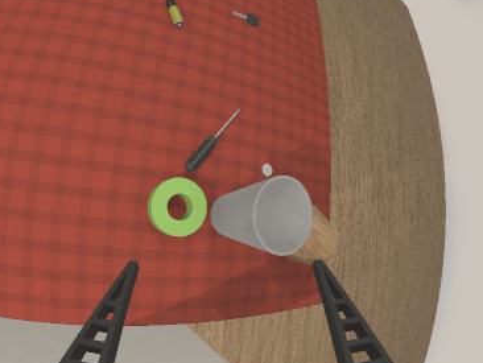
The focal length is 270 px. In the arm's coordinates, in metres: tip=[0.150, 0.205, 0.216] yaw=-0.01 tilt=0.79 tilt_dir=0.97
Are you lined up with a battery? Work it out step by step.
Battery: pixel (174, 12)
Spot straight below the gripper: (145, 236)
Error right in the image ≈ 0.021 m
Error up in the image ≈ 0.317 m
Image right, in the arm's axes = (cos(yaw), sin(yaw)) = (cos(-0.01), sin(-0.01)) = (1.000, -0.010)
Image up, in the arm's axes = (-sin(yaw), cos(yaw)) = (0.010, 1.000)
Move = error right · image right + error up · image up = 0.021 · (1.000, -0.010) + 0.317 · (0.010, 1.000) = (0.024, 0.317) m
Goal = tip + move = (0.150, 0.205) + (0.024, 0.317) = (0.174, 0.522) m
Length of the move = √(0.024² + 0.317²) = 0.318 m
Lined up (within 0.02 m)? 0.318 ≥ 0.02, so no
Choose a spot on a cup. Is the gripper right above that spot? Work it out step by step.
Cup: pixel (273, 215)
Spot straight below the gripper: (145, 236)
Error right in the image ≈ 0.147 m
Error up in the image ≈ 0.024 m
Image right, in the arm's axes = (cos(yaw), sin(yaw)) = (cos(-0.01), sin(-0.01)) = (1.000, -0.010)
Image up, in the arm's axes = (-sin(yaw), cos(yaw)) = (0.010, 1.000)
Move = error right · image right + error up · image up = 0.147 · (1.000, -0.010) + 0.024 · (0.010, 1.000) = (0.147, 0.023) m
Goal = tip + move = (0.150, 0.205) + (0.147, 0.023) = (0.297, 0.228) m
Length of the move = √(0.147² + 0.023²) = 0.149 m
Lined up (within 0.02 m)? 0.149 ≥ 0.02, so no
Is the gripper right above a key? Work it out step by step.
Key: pixel (250, 19)
Spot straight below the gripper: (145, 236)
Error right in the image ≈ 0.162 m
Error up in the image ≈ 0.368 m
Image right, in the arm's axes = (cos(yaw), sin(yaw)) = (cos(-0.01), sin(-0.01)) = (1.000, -0.010)
Image up, in the arm's axes = (-sin(yaw), cos(yaw)) = (0.010, 1.000)
Move = error right · image right + error up · image up = 0.162 · (1.000, -0.010) + 0.368 · (0.010, 1.000) = (0.166, 0.366) m
Goal = tip + move = (0.150, 0.205) + (0.166, 0.366) = (0.316, 0.571) m
Length of the move = √(0.166² + 0.366²) = 0.402 m
Lined up (within 0.02 m)? 0.402 ≥ 0.02, so no
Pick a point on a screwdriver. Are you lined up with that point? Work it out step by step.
Screwdriver: pixel (205, 149)
Spot straight below the gripper: (145, 236)
Error right in the image ≈ 0.072 m
Error up in the image ≈ 0.109 m
Image right, in the arm's axes = (cos(yaw), sin(yaw)) = (cos(-0.01), sin(-0.01)) = (1.000, -0.010)
Image up, in the arm's axes = (-sin(yaw), cos(yaw)) = (0.010, 1.000)
Move = error right · image right + error up · image up = 0.072 · (1.000, -0.010) + 0.109 · (0.010, 1.000) = (0.073, 0.108) m
Goal = tip + move = (0.150, 0.205) + (0.073, 0.108) = (0.223, 0.313) m
Length of the move = √(0.073² + 0.108²) = 0.130 m
Lined up (within 0.02 m)? 0.130 ≥ 0.02, so no
